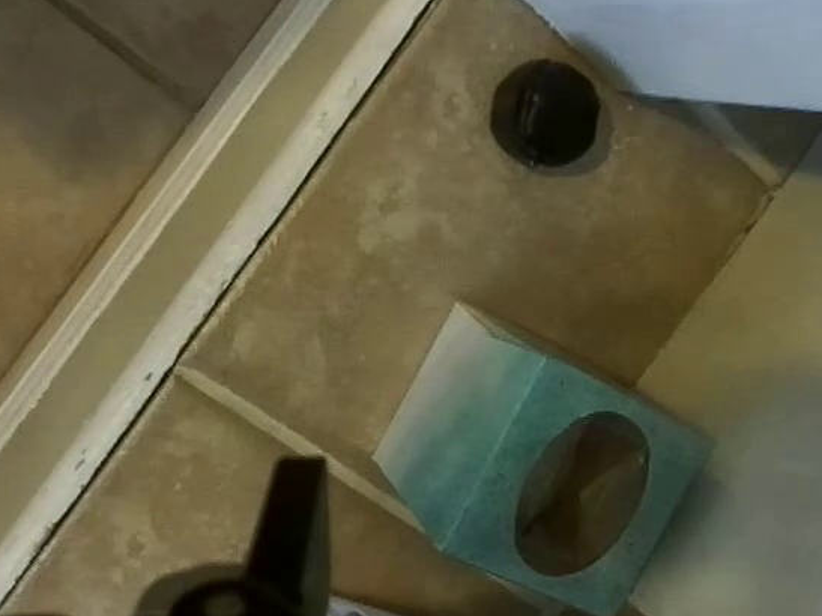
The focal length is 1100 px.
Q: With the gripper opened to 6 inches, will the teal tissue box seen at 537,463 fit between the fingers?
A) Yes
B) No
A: A
